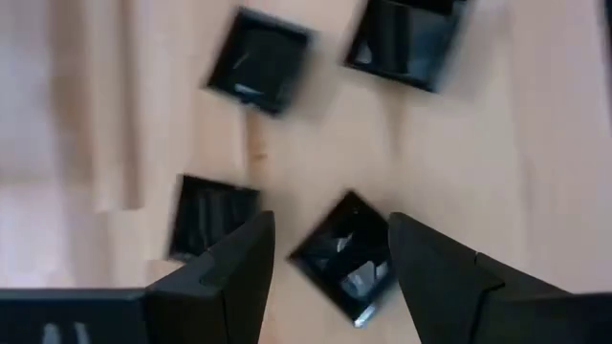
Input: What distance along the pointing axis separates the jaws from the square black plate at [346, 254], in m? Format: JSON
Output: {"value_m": 0.072}
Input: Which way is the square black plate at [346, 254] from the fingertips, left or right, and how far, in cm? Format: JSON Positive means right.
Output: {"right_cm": 1.4}
